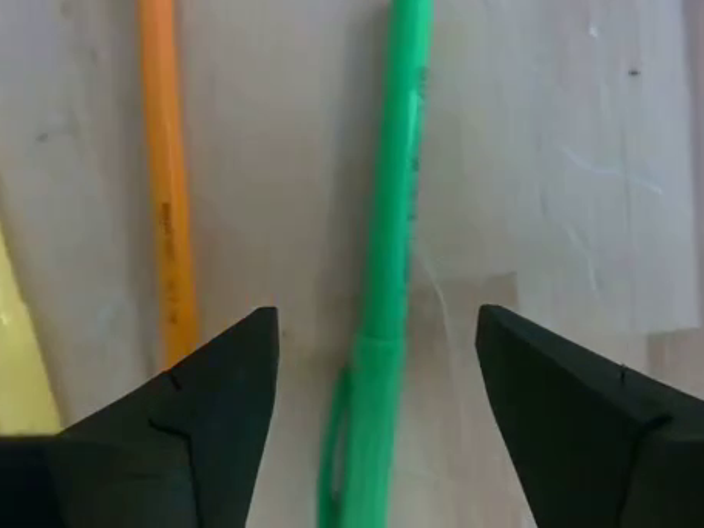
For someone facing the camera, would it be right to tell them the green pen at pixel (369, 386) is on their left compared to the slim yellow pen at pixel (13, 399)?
Yes.
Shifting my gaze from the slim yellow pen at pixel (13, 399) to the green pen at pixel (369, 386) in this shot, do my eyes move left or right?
Right.
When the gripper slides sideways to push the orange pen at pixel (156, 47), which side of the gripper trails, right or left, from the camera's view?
Right.
